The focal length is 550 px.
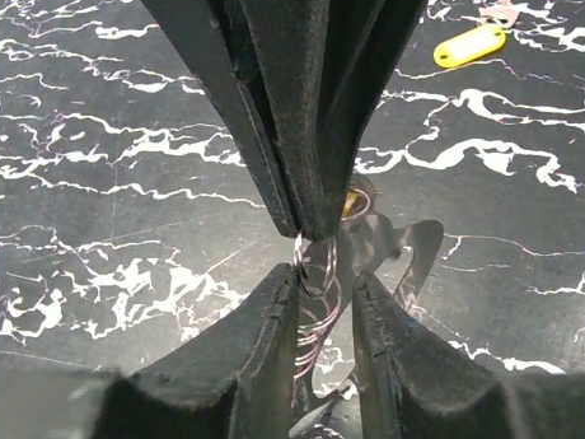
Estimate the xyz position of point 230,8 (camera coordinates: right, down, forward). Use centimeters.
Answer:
(-1.1, -3.7, 9.7)

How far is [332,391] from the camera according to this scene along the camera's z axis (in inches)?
10.58

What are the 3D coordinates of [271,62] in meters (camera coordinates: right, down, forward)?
(-0.004, -0.028, 0.099)

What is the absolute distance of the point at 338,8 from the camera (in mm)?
112

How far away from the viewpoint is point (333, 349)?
281 mm

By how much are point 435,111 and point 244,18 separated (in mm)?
265

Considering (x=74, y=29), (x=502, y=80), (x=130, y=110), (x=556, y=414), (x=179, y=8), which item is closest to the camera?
(x=556, y=414)

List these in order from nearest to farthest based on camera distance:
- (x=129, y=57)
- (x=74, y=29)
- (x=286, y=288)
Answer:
(x=286, y=288)
(x=129, y=57)
(x=74, y=29)

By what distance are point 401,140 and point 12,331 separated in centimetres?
26.2

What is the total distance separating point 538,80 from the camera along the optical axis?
0.33 meters

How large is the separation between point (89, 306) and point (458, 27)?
0.30 m

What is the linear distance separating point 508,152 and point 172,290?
211mm

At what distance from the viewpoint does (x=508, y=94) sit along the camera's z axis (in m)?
0.33

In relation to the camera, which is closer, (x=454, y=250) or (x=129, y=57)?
(x=454, y=250)

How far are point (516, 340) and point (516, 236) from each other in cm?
5.7

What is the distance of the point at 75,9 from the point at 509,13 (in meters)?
0.38

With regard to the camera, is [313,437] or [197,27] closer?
[197,27]

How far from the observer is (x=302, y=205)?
5.15 inches

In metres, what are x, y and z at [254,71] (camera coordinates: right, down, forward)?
(-0.007, -0.028, 0.106)

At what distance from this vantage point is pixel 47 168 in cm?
40.8

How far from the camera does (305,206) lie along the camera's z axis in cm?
13.1

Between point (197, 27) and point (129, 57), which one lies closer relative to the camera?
point (197, 27)

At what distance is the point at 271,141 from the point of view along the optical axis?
4.63 inches
